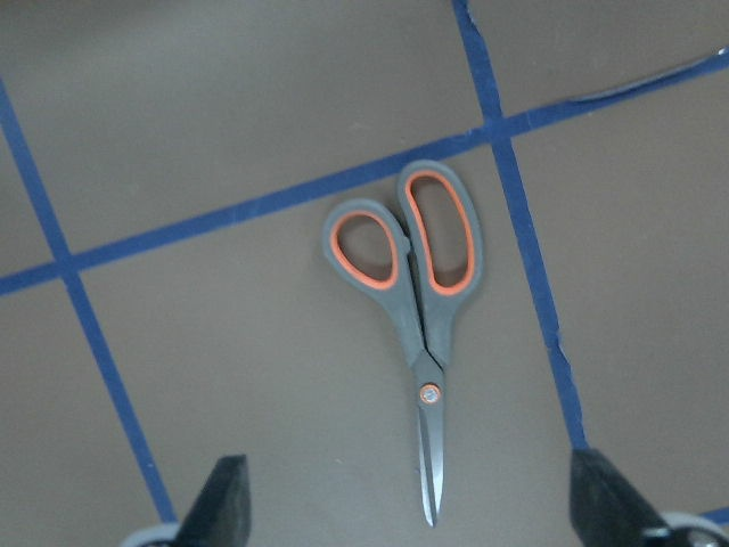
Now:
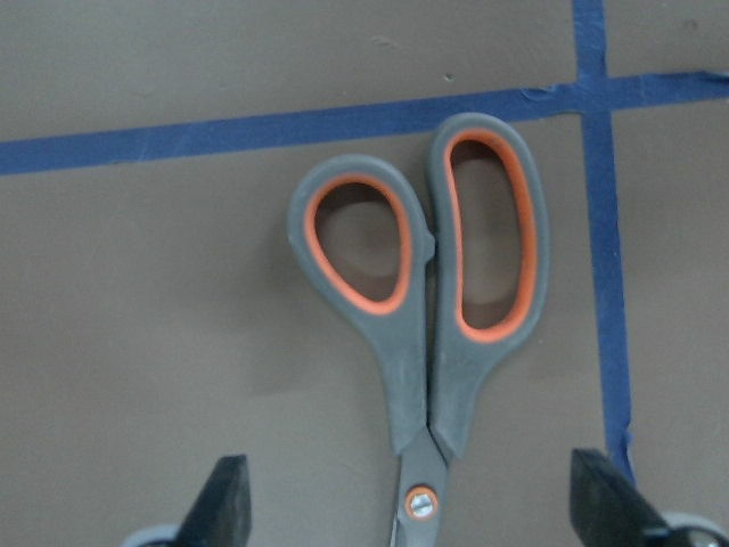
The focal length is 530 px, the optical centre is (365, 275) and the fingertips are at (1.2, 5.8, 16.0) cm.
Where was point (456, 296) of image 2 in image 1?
[428, 271]
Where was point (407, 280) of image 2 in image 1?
[396, 267]
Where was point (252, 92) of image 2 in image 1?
[288, 173]
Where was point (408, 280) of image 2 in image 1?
[397, 266]
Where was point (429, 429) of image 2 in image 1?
[427, 350]
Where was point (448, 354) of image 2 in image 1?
[429, 305]
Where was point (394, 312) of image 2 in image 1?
[393, 286]
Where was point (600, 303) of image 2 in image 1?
[525, 257]
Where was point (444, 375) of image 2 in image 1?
[429, 317]
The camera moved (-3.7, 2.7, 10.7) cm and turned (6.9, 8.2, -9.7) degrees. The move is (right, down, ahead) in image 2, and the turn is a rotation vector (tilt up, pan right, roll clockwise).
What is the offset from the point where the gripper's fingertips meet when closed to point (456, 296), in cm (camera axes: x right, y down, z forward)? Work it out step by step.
Match in image 1: (428, 271)
Lens distortion: small
Corrected for the turn = (428, 271) rotated by (-6.9, -8.2, 9.7) degrees = (347, 339)
Parallax in x = 347 - 456 = -109 px
Pixels from centre = 347 - 365 = -18 px
Depth = (focal length × move right - pixels from centre × move ahead) / parallax = (530 × (-3.7) - (-18) × 10.7) / (-109) = (-1961 - (-192.6)) / (-109) = -1768.4 / (-109) = 16.2 cm
Right of the camera = (x - centre x) × depth / focal length = (456 - 365) × 16.2 / 530 = 2.8 cm
Down from the camera = (y - centre y) × depth / focal length = (296 - 275) × 16.2 / 530 = 0.6 cm
Offset = (right, down, depth) - fingertips = (2.8, 0.6, 16.2) - (1.2, 5.8, 16.0) = (1.6, -5.2, 0.2) cm
Between the fingers? no
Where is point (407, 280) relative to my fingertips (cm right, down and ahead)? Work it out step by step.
Match in image 1: (396, 267)
Lens distortion: small
Corrected for the turn = (396, 267) rotated by (-6.9, -8.2, 9.7) degrees = (316, 330)
Parallax in x = 316 - 407 = -91 px
Pixels from centre = 316 - 365 = -49 px
Depth = (focal length × move right - pixels from centre × move ahead) / parallax = (530 × (-3.7) - (-49) × 10.7) / (-91) = (-1961 - (-524.3)) / (-91) = -1436.7 / (-91) = 15.8 cm
Right of the camera = (x - centre x) × depth / focal length = (407 - 365) × 15.8 / 530 = 1.3 cm
Down from the camera = (y - centre y) × depth / focal length = (280 - 275) × 15.8 / 530 = 0.1 cm
Offset = (right, down, depth) - fingertips = (1.3, 0.1, 15.8) - (1.2, 5.8, 16.0) = (0.1, -5.7, -0.2) cm
Between the fingers? no
